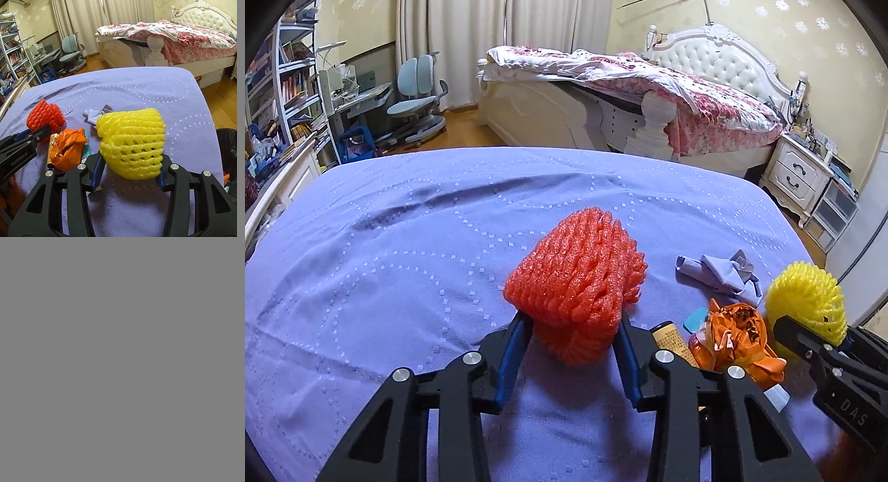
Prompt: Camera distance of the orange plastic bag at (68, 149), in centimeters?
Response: approx. 11.2cm

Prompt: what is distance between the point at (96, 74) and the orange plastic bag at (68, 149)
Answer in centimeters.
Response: approx. 24.0cm

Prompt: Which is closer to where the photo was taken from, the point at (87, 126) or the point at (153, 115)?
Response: the point at (153, 115)

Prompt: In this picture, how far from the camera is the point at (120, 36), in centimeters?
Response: approx. 75.8cm

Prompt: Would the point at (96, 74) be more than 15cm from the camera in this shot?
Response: yep

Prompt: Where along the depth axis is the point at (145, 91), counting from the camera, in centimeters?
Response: approx. 19.6cm

